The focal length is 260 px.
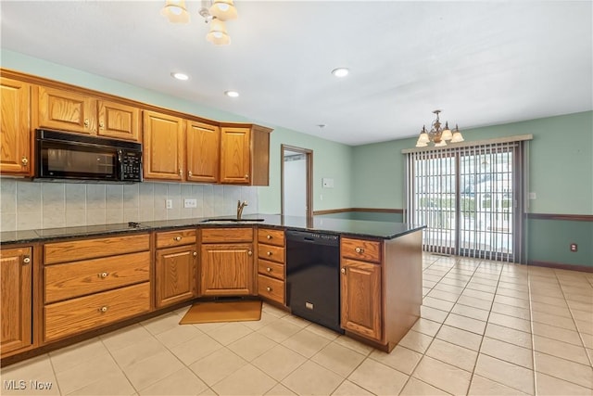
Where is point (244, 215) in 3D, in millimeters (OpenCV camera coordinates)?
(-758, 255, 3760)

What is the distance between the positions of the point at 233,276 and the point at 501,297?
3.06m

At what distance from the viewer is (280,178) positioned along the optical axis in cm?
449

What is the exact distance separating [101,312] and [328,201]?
4.35m

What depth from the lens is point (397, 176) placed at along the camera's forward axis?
5.64m

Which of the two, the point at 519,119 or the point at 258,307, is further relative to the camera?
the point at 519,119

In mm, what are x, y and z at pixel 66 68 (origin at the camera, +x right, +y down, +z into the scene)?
(-2187, -1232, 2467)

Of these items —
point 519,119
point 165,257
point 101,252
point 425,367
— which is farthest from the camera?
point 519,119

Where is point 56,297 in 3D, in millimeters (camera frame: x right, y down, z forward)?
(-1806, 747, 1958)

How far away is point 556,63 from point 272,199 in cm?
366

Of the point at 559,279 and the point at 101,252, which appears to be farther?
the point at 559,279

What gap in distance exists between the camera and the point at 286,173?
20.8 feet

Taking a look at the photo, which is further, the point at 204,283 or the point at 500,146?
the point at 500,146

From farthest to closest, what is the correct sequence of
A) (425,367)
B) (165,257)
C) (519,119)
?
(519,119) → (165,257) → (425,367)

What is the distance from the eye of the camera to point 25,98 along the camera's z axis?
6.59 ft

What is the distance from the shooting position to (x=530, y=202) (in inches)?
167

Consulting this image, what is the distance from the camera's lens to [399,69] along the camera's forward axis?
2512mm

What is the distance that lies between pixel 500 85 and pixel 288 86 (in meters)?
2.37

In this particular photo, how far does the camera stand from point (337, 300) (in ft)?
7.27

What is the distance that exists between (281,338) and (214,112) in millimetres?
2988

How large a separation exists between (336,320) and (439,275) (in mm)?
2312

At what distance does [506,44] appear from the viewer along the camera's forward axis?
2111 millimetres

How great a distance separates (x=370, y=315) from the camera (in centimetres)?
201
